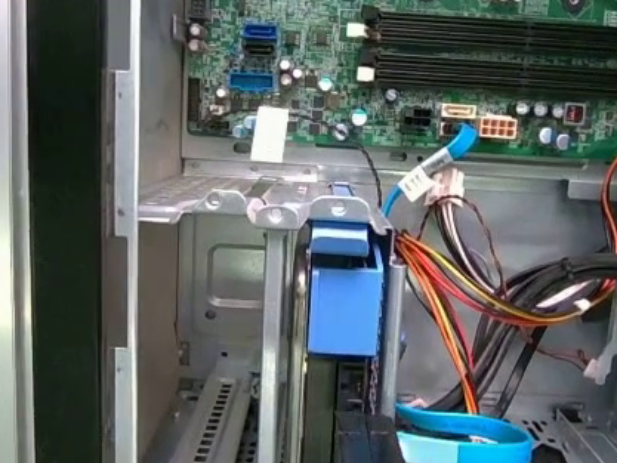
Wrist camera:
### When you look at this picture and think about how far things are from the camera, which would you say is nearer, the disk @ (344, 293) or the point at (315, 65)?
the disk @ (344, 293)

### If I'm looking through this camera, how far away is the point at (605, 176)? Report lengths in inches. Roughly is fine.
about 11 inches

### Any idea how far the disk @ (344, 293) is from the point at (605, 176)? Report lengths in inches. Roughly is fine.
about 7 inches

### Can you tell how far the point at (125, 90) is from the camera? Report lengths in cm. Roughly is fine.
about 15 centimetres

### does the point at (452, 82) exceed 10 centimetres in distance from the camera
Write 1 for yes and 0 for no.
1

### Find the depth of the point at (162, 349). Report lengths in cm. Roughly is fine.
about 29 centimetres

